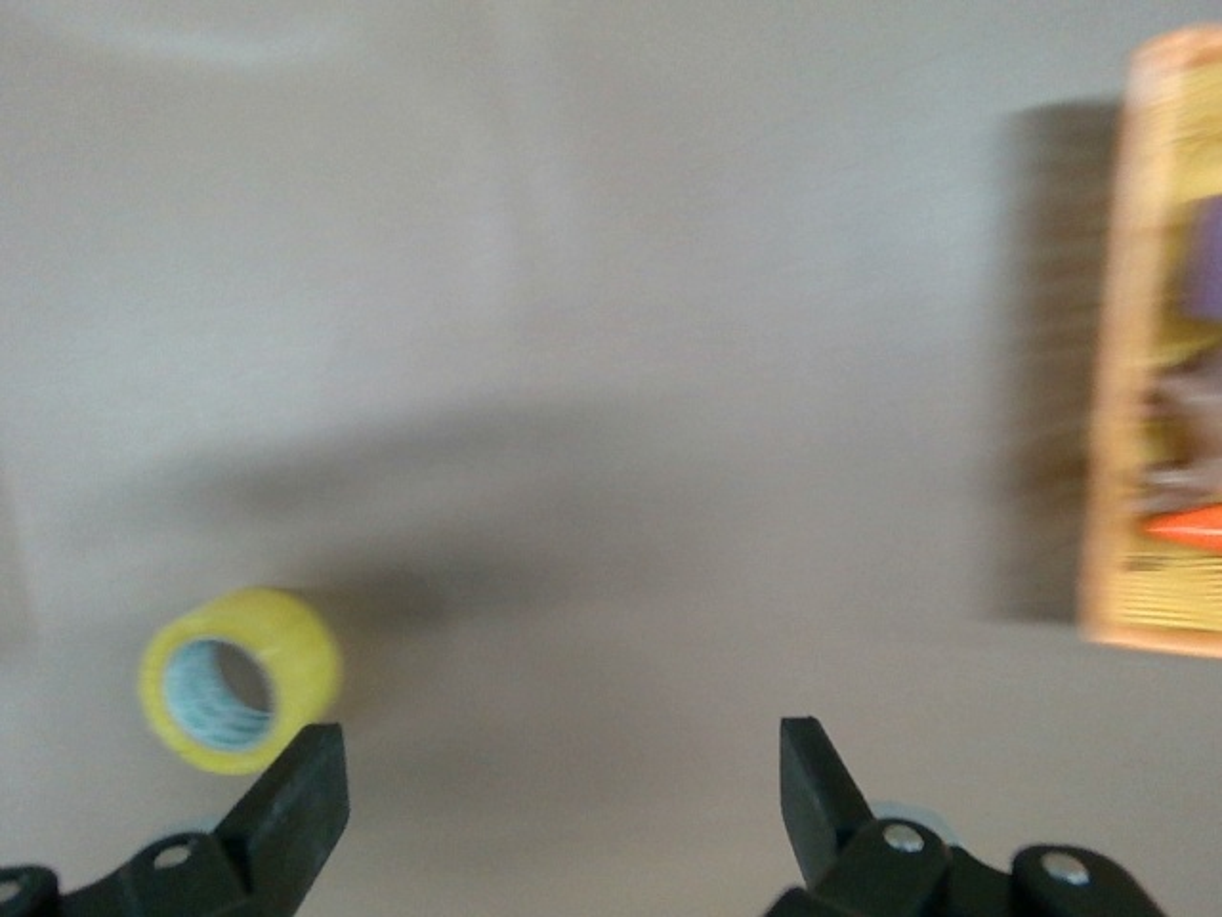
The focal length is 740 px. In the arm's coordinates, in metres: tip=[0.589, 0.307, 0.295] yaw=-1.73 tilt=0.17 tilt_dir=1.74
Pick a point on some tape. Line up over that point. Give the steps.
Tape: pixel (218, 730)
Spot straight below the gripper: (671, 479)
Error right in the image ≈ -0.284 m
Error up in the image ≈ -0.161 m
Image right, in the arm's axes = (cos(yaw), sin(yaw)) = (cos(-1.73), sin(-1.73)) = (-0.159, -0.987)
Image up, in the arm's axes = (-sin(yaw), cos(yaw)) = (0.987, -0.159)
Move = error right × image right + error up × image up = -0.284 × (-0.159, -0.987) + (-0.161) × (0.987, -0.159) = (-0.114, 0.306) m
New position = tip + move = (0.589, 0.307) + (-0.114, 0.306) = (0.475, 0.613) m
Distance to move = √((-0.114)² + 0.306²) = 0.327 m
Lined up already (within 0.02 m)? 0.327 ≥ 0.02, so no
